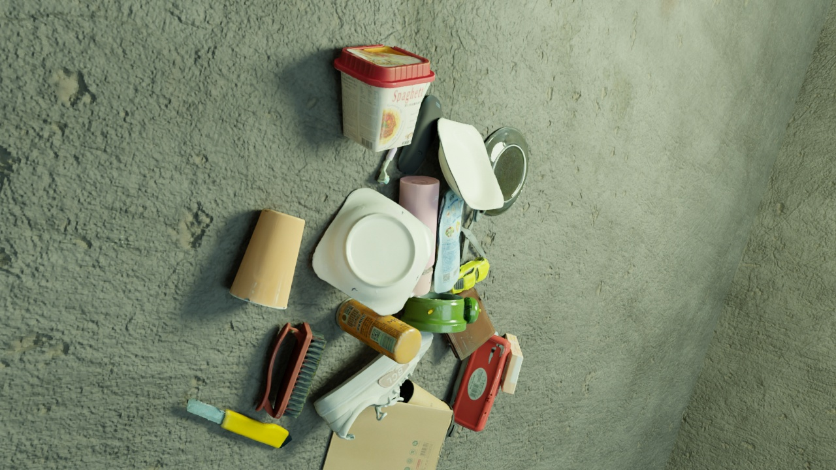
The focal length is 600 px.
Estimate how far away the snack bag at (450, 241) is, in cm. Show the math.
Opposite edges: (453, 191), (443, 292)
Actual size across the view ≈ 18.0 cm
Size in pixels = √((453 − 443)² + (292 − 191)²) = 101 px
Depth = focal length × actual size / size in pixels = 600 × 18.0 / 101 = 106.9 cm
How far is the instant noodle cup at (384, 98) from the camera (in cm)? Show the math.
Opposite edges: (380, 44), (380, 151)
Actual size across the view ≈ 15.2 cm
Size in pixels = 151 − 44 = 107 px
Depth = focal length × actual size / size in pixels = 600 × 15.2 / 107 = 85.2 cm
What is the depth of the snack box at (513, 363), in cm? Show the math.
Opposite edges: (514, 335), (510, 394)
Actual size across the view ≈ 12.8 cm
Size in pixels = √((514 − 510)² + (394 − 335)²) = 59 px
Depth = focal length × actual size / size in pixels = 600 × 12.8 / 59 = 130.2 cm
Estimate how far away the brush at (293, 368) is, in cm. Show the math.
Opposite edges: (306, 322), (274, 418)
Actual size across the view ≈ 15.1 cm
Size in pixels = √((306 − 274)² + (418 − 322)²) = 101 px
Depth = focal length × actual size / size in pixels = 600 × 15.1 / 101 = 89.7 cm
